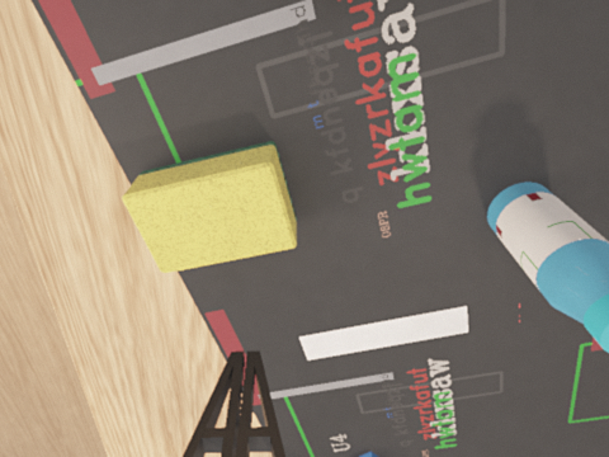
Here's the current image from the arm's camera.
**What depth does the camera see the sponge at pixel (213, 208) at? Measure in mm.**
About 242 millimeters

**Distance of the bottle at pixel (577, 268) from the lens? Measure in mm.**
About 210 millimeters

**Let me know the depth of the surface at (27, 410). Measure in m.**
About 1.428 meters

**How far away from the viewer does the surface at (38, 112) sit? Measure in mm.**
About 245 millimeters

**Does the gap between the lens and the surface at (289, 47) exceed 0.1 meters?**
Yes

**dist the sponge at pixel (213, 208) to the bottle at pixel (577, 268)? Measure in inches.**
About 7.8 inches

